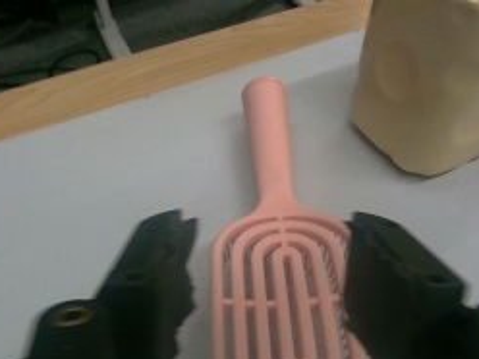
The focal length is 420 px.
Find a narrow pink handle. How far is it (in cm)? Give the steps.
Location: (263, 93)
Endpoints: (250, 144), (289, 141)
Span in the image = √((289 - 250)² + (144 - 141)²) = 39 px
True span ≈ 2.3 cm
Depth = focal length × true span / span in the image = 420 × 2.3 / 39 = 24.8 cm
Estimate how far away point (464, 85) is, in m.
0.208
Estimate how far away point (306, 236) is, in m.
0.216
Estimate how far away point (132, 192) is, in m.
0.271
